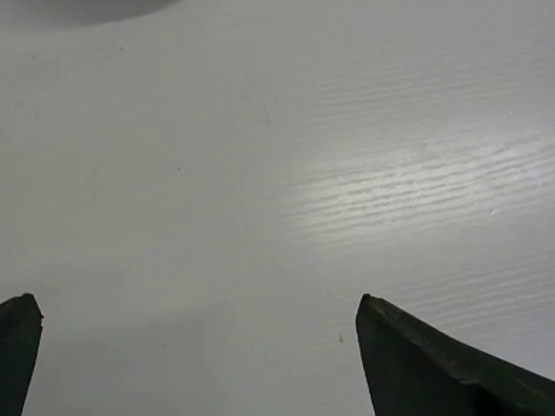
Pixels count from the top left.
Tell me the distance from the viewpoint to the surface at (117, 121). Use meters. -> 0.313 m, roughly.
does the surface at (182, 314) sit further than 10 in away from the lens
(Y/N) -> Y.
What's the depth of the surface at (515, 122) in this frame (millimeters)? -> About 336 mm.
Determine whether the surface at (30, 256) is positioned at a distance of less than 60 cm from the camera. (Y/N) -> Y.
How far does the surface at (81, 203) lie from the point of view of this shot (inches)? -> I'd estimate 12.1 in.
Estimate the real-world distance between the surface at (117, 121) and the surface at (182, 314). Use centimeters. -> They're about 11.6 cm apart.
